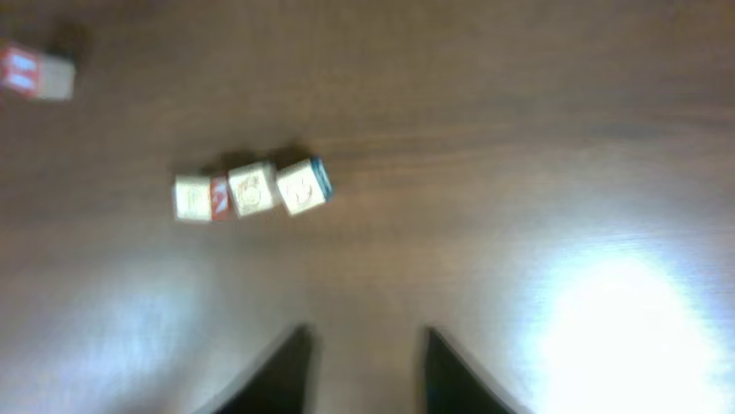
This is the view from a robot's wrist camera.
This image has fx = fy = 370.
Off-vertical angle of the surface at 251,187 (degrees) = 81
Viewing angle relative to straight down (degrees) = 16
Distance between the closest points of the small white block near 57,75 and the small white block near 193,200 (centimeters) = 11.0
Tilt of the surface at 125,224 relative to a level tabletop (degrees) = 0
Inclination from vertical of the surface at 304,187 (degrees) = 81
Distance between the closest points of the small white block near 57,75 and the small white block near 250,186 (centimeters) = 15.3
